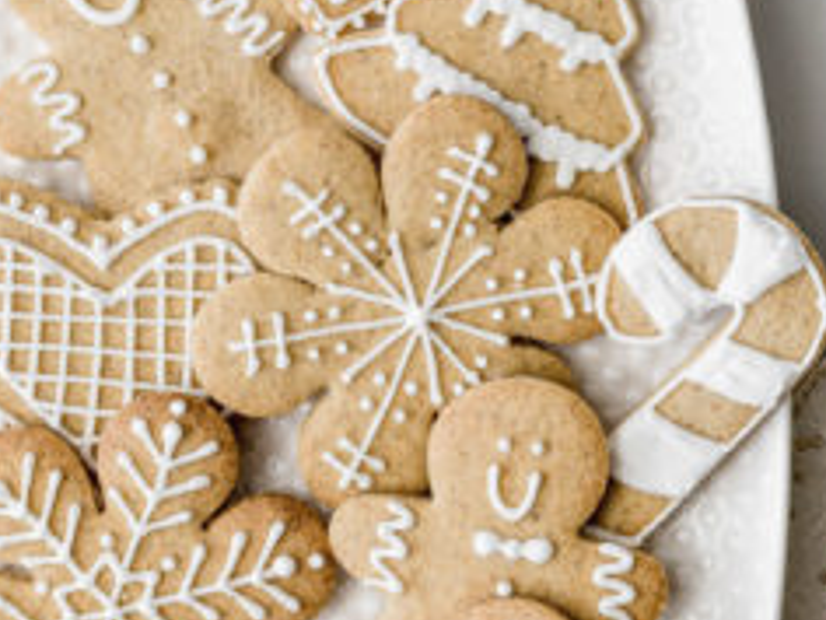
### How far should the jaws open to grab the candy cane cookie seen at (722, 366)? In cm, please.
roughly 4.6 cm

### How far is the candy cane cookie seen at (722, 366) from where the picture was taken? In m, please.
roughly 0.531 m

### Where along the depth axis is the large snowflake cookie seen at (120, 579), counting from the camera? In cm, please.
roughly 55.2 cm

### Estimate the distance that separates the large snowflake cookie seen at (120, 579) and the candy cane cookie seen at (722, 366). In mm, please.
roughly 143 mm

